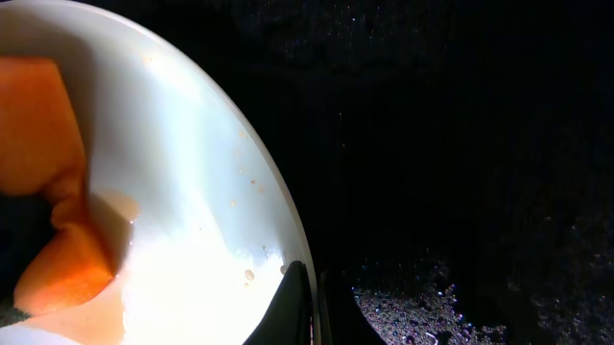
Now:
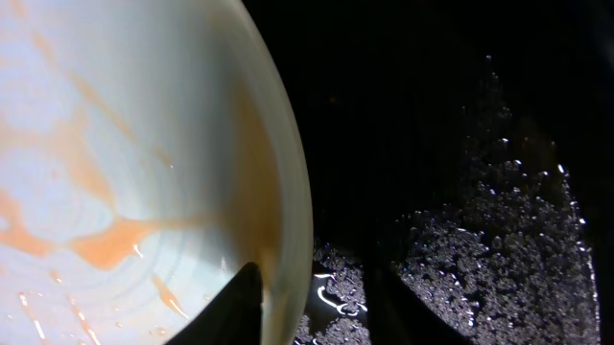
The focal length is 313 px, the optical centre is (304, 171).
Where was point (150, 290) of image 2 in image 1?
[183, 175]
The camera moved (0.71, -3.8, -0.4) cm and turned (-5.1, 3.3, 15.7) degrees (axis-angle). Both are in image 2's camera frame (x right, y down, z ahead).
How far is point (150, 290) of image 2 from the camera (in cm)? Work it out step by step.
Match in image 1: (183, 175)
Lens distortion: small
Without the rotation = (183, 175) rotated by (5.1, -3.3, -15.7) degrees = (164, 183)
Shift in y = 183 − 290 = -107 px
Pixels from centre = 183 − 171 = 12 px
Depth = (focal length × move down − pixels from centre × move ahead) ÷ shift = (313 × (-3.8) − 12 × (-0.4)) ÷ (-107) = (-1189.4 − (-4.8)) ÷ (-107) = -1184.6 ÷ (-107) = 11.1 cm
